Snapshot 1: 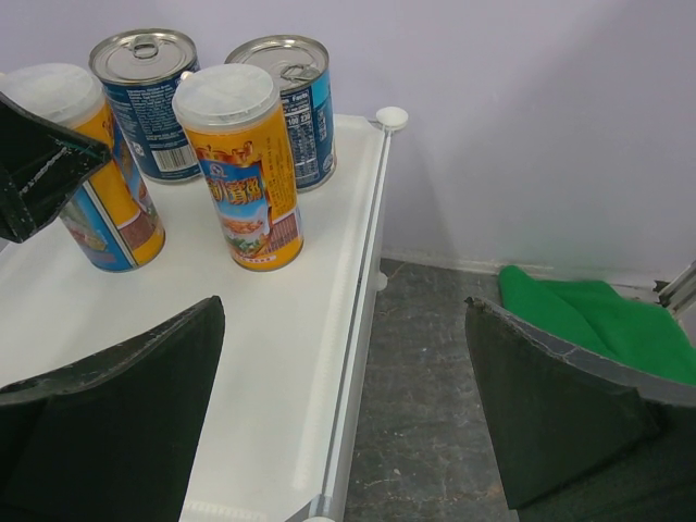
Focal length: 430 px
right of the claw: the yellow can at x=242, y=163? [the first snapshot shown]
no

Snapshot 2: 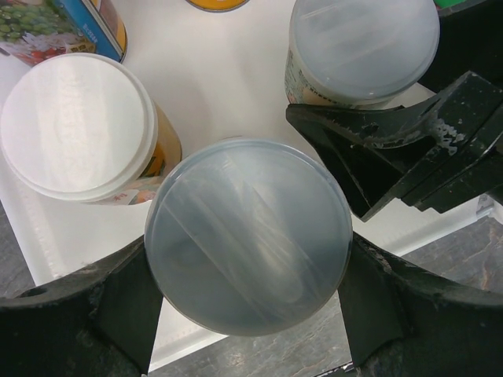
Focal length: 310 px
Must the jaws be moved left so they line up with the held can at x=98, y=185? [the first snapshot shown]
yes

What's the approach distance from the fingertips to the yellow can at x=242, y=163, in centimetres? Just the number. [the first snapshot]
13.5

